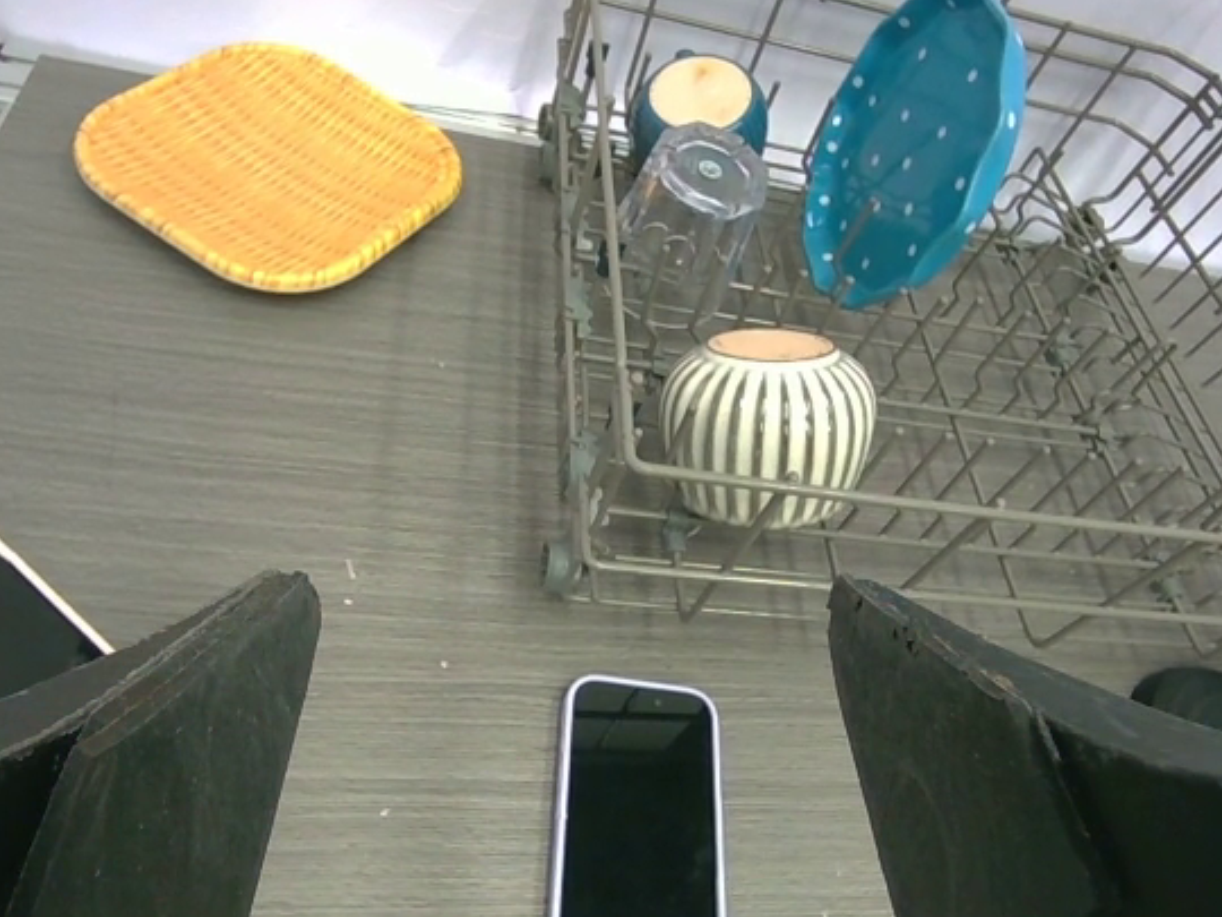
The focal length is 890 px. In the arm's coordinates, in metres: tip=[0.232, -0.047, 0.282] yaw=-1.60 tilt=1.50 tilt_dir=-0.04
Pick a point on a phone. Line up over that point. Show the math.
Phone: pixel (637, 893)
Going straight down, the gripper lands at: (422, 903)
Offset right in the image ≈ 0.090 m
Offset up in the image ≈ 0.006 m
Image right, in the arm's axes = (cos(yaw), sin(yaw)) = (cos(-1.60), sin(-1.60)) = (-0.029, -1.000)
Image up, in the arm's axes = (-sin(yaw), cos(yaw)) = (1.000, -0.029)
Move = offset right · image right + offset up · image up = 0.090 · (-0.029, -1.000) + 0.006 · (1.000, -0.029) = (0.003, -0.090) m
Target = tip + move = (0.232, -0.047) + (0.003, -0.090) = (0.235, -0.137) m
Distance to move = √(0.003² + (-0.090)²) = 0.090 m
Lined up before moving (within 0.02 m)? 0.090 ≥ 0.02, so no
